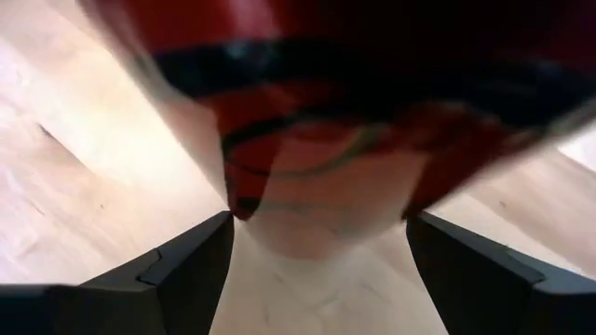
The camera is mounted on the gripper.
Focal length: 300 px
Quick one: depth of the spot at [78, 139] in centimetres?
13.1 cm
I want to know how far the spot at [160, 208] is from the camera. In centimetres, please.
12.1 cm
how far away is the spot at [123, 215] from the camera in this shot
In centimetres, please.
12.0 cm
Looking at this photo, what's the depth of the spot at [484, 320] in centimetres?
6.9 cm
